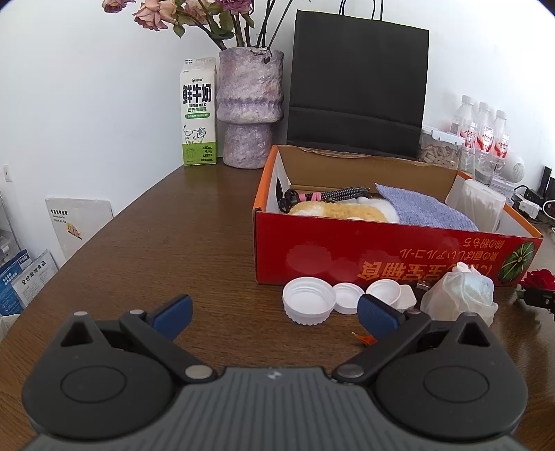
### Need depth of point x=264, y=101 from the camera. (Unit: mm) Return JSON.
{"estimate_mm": 430}

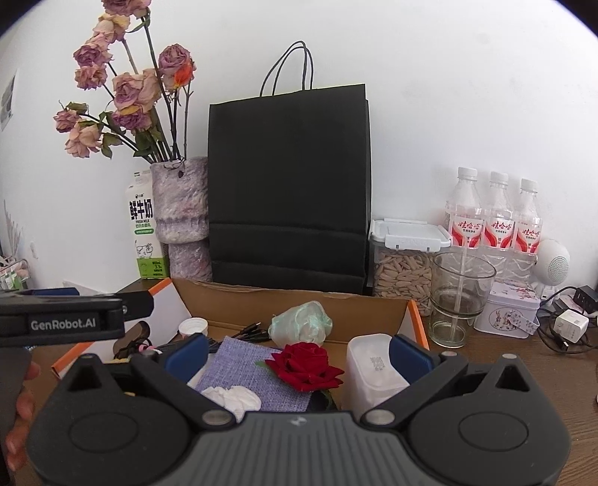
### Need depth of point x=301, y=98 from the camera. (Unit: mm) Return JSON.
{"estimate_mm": 333}

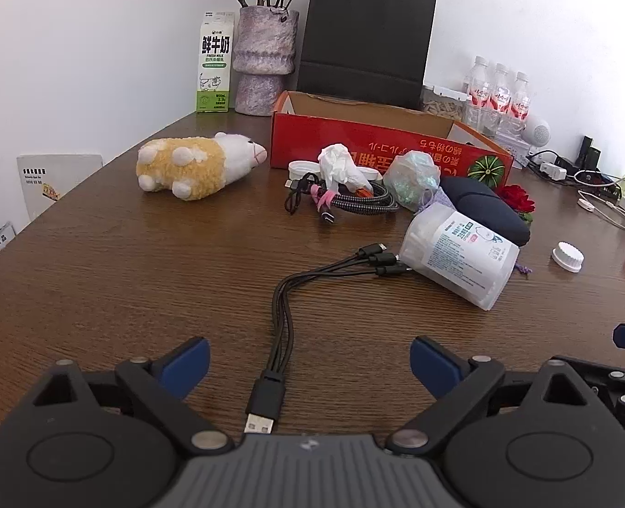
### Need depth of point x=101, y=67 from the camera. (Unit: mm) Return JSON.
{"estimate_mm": 706}

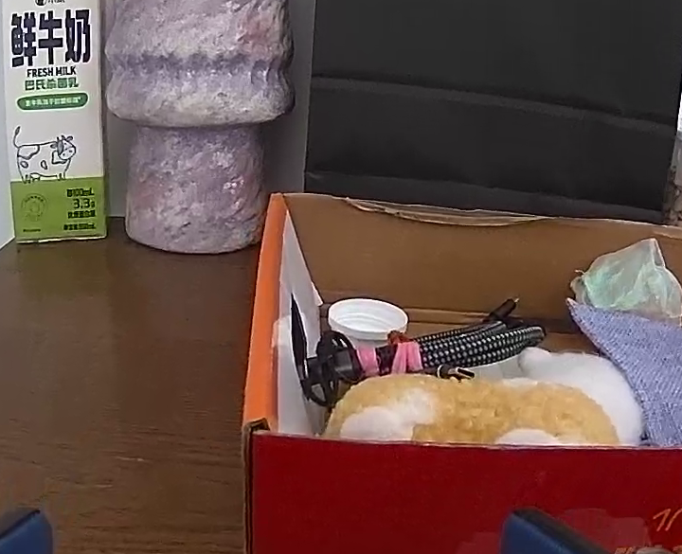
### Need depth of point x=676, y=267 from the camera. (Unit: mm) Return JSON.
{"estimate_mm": 405}

